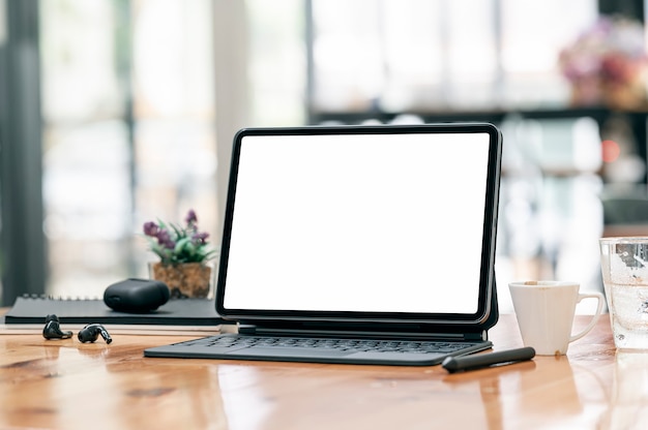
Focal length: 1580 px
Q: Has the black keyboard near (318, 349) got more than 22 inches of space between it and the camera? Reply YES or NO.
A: YES
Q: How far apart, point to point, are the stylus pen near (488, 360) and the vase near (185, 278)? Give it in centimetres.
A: 60.2 centimetres
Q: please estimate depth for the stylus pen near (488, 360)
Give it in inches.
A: 50.8 inches
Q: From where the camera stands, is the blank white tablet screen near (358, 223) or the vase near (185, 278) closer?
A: the blank white tablet screen
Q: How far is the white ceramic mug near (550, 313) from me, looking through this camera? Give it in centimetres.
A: 137.3 centimetres
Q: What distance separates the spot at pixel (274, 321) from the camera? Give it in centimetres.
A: 148.8 centimetres
